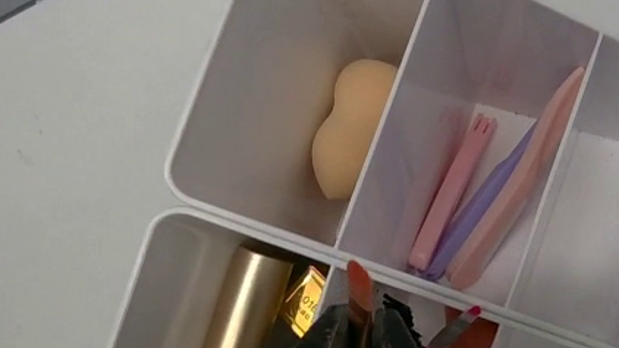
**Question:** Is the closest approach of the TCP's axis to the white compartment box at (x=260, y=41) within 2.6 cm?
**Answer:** No

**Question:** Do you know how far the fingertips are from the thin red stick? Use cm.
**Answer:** Approximately 0.9 cm

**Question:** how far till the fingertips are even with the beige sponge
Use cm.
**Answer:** Approximately 9.1 cm

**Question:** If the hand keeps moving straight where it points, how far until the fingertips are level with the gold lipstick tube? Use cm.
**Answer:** Approximately 2.5 cm

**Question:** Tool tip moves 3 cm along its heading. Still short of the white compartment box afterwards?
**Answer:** Yes

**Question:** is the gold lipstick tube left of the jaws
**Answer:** Yes

